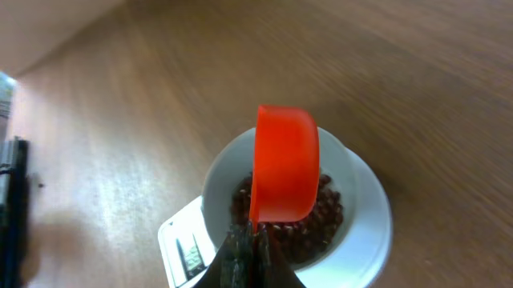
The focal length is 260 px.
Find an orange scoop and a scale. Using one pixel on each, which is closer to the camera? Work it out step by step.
Orange scoop: pixel (285, 165), depth ≈ 9.8 cm
Scale: pixel (357, 259), depth ≈ 19.2 cm
Depths: 9.8 < 19.2
Answer: orange scoop
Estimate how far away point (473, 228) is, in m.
0.208
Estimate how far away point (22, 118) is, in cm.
59.8
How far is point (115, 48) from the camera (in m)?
0.616
